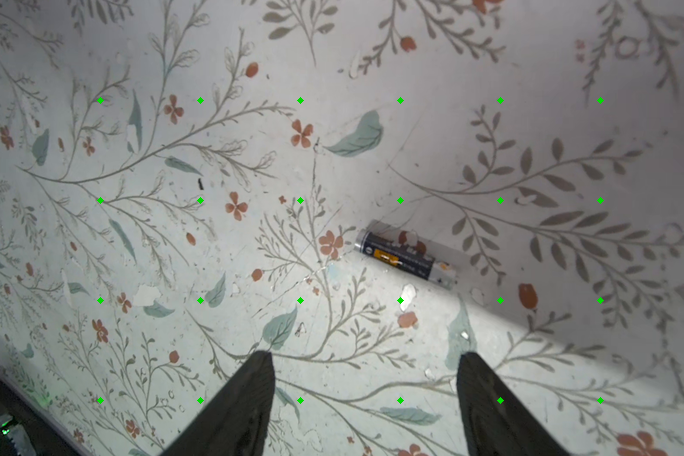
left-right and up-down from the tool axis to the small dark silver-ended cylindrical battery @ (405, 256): right 0.017 m, then up 0.018 m
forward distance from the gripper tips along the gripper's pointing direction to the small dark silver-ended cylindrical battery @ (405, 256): 0.033 m
